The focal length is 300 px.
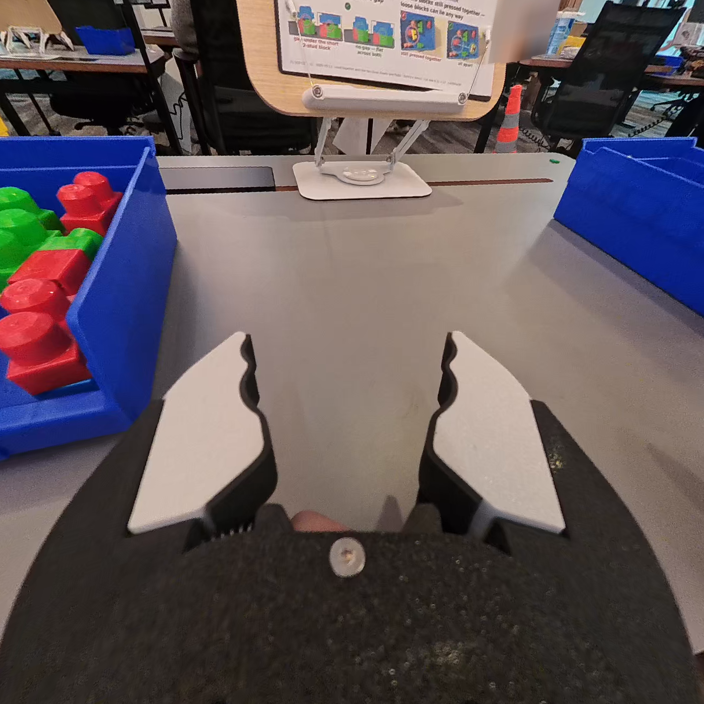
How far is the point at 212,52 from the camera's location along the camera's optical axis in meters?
1.169

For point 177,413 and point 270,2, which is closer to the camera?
point 177,413

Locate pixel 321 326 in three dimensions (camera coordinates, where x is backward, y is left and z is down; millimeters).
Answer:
(-280, 29, -24)

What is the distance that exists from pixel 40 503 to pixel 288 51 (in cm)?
47.8

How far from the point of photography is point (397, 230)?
41.4cm

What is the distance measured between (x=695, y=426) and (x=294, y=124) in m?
1.763

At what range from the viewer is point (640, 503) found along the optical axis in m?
0.190

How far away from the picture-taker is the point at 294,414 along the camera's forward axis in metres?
0.218

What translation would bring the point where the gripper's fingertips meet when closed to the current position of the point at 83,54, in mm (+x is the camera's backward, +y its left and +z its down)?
(-1531, 1519, -1679)

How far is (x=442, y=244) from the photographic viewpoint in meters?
0.396

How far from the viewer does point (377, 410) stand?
0.224m

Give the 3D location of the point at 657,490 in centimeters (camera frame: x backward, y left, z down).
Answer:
(-19.7, -20.4, 9.2)

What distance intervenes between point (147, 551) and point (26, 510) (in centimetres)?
19.6

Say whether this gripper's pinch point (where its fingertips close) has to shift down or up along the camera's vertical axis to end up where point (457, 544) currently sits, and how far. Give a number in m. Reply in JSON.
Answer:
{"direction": "down", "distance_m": 0.042}

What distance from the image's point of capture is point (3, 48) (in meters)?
1.571

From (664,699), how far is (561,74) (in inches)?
129.05

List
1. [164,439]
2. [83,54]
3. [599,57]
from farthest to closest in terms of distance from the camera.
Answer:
[599,57]
[83,54]
[164,439]

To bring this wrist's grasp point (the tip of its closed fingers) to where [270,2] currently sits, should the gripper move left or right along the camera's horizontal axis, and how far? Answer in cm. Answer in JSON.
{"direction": "left", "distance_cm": 8.9}

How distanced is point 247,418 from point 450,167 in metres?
0.693

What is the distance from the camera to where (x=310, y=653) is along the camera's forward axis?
0.130 ft

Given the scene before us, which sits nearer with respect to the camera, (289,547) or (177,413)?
(289,547)

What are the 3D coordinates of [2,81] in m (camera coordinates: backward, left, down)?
(-1.576, 1.865, -1.441)

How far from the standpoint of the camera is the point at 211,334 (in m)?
0.265

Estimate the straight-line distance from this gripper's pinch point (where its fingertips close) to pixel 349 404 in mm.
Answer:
97

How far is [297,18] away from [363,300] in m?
0.330

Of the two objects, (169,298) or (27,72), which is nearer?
(169,298)

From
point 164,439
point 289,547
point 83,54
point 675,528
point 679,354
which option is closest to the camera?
point 289,547
